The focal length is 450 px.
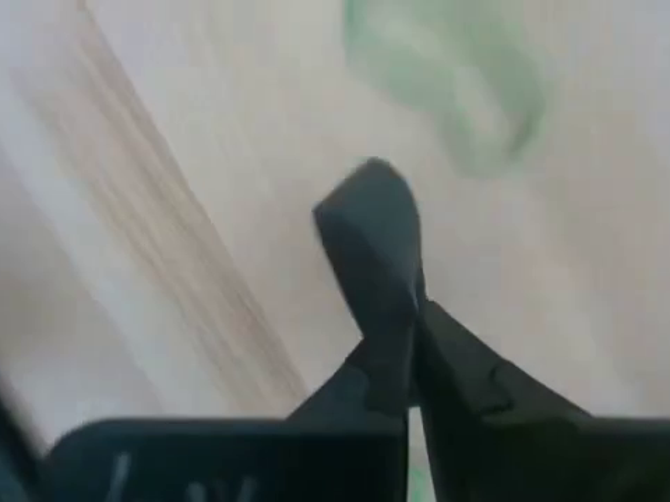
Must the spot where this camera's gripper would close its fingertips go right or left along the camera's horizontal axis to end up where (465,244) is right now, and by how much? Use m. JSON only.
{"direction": "right", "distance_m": 0.022}

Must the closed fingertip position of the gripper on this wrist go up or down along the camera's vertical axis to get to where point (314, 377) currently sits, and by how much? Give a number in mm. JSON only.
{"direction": "down", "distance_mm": 23}

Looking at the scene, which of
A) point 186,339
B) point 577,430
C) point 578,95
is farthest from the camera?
point 186,339

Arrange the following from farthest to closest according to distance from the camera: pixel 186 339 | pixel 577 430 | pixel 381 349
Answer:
pixel 186 339 → pixel 381 349 → pixel 577 430

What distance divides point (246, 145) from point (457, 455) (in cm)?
10.4

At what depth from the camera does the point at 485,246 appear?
134 millimetres

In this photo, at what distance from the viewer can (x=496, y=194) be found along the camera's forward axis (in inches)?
5.19

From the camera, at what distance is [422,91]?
130 millimetres

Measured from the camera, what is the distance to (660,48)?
12.2 cm

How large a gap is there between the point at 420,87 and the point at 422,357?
8.3cm

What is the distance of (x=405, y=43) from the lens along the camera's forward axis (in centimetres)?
12.9

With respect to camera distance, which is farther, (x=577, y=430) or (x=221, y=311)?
(x=221, y=311)

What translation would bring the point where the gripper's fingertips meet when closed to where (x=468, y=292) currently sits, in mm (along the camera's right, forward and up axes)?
(23, 28, 5)

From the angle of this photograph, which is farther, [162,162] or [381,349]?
[162,162]

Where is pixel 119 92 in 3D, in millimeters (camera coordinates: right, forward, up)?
(-65, 139, 48)

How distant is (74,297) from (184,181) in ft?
0.172

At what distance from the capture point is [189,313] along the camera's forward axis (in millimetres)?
145

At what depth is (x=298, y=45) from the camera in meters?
0.132

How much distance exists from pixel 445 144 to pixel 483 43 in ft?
0.100

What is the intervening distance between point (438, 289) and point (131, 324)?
3.85 inches

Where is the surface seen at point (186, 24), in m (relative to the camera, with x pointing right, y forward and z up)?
(-0.044, 0.134, 0.067)

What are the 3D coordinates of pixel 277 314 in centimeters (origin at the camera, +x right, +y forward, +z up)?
(-1.8, 14.2, -2.0)

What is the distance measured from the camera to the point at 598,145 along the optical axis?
0.417 feet

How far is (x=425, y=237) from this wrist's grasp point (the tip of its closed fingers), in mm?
36

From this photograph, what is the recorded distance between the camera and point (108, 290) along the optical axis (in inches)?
5.78

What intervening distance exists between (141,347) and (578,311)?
0.138 metres
